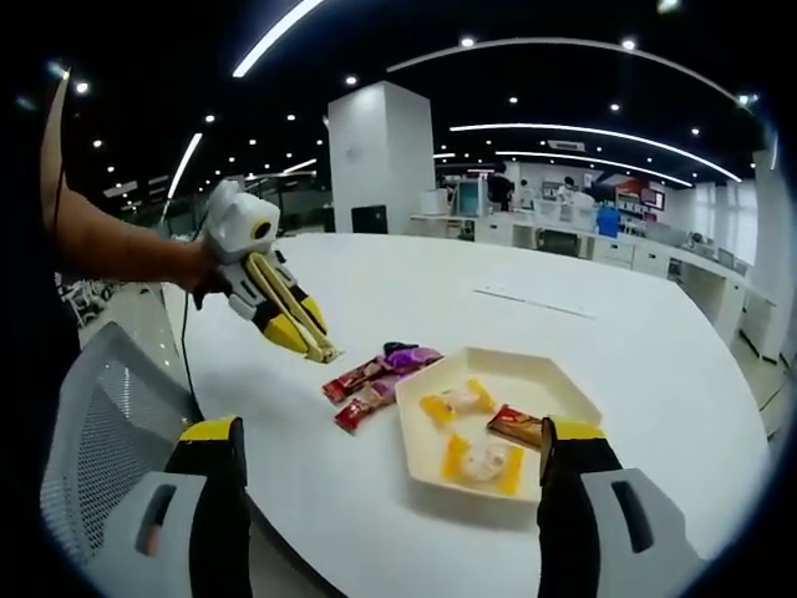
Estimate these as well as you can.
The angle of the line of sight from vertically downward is 68 deg.
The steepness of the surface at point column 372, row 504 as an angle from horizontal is 0 deg.
